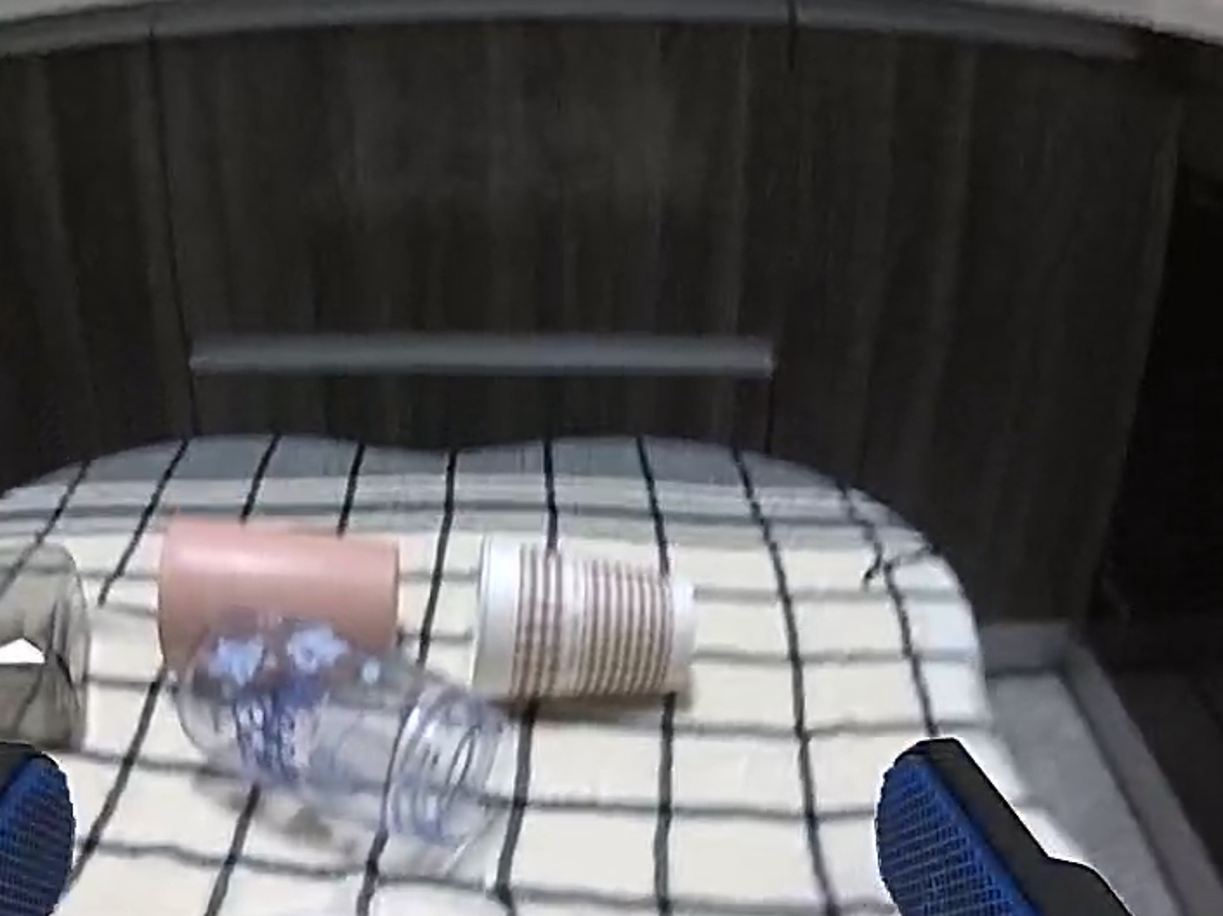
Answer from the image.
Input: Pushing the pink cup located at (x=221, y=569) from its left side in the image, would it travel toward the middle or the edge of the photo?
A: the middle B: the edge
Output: A
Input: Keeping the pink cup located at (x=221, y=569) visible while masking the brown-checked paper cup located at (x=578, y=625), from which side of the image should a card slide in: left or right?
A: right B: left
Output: A
